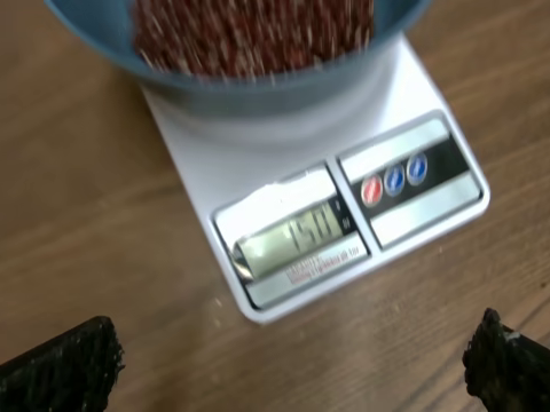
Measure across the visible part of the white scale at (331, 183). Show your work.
Physical span ≈ 15.1 cm
Edge pixels: (196, 211), (441, 98)
Span in the image = sqrt((441 - 196)^2 + (211 - 98)^2) = 270 px
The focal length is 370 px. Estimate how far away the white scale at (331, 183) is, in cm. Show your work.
Distance = focal length * physical span / span in the image = 370 * 15.1 / 270 = 20.7 cm
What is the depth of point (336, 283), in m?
0.193
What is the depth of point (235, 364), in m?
0.195
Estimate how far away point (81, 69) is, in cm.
23.5
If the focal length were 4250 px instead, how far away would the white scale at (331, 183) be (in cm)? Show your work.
Distance = focal length * physical span / span in the image = 4250 * 15.1 / 270 = 237.7 cm
